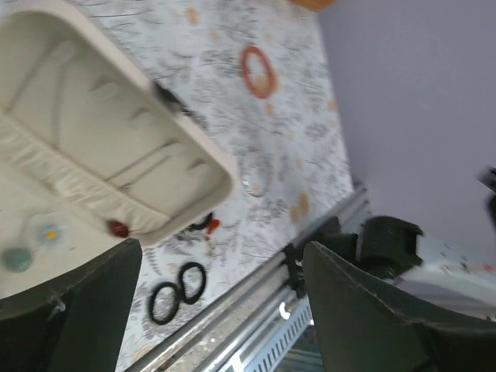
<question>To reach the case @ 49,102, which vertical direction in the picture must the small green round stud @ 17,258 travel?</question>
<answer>up</answer>
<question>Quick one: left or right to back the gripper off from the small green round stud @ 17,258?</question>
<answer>right</answer>
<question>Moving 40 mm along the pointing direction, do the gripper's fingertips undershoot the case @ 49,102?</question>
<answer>yep</answer>
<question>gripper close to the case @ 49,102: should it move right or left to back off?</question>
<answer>right</answer>
